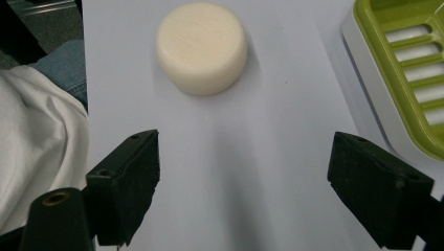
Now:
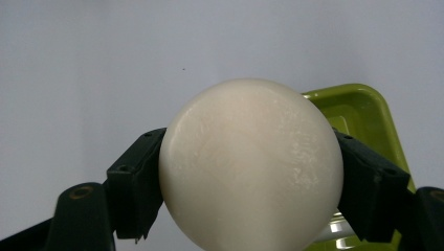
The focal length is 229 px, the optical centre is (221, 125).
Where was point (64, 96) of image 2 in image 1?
[149, 14]
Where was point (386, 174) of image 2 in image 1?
on the gripper
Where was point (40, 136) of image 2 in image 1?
[126, 49]
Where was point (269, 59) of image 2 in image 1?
out of view
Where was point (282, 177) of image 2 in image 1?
out of view
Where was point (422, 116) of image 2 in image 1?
out of view
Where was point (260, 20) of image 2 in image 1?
out of view
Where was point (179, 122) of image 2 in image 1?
moved
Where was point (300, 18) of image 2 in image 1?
out of view
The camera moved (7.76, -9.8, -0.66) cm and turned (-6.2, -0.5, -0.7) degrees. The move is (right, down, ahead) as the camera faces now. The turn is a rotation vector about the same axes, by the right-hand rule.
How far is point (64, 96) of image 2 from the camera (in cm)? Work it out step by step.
In image 1: (149, 14)
Lens distortion: small
With the camera's turn undone = (149, 14) rotated by (6.2, 0.5, 0.7) degrees = (148, -19)
Parallax in y = -19 - 96 = -115 px
Pixels from centre = -19 - 125 = -144 px
Depth = (focal length · move down - pixels from centre · move ahead) / parallax = (229 · (-9.8) - (-144) · (-0.66)) / (-115) = (-2244.2 - 95.04) / (-115) = -2339.24 / (-115) = 20.3 cm
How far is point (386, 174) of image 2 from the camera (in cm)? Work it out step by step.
In image 1: it moves with the camera, so can't triangulate
Depth by eye ≈ 6.3 cm
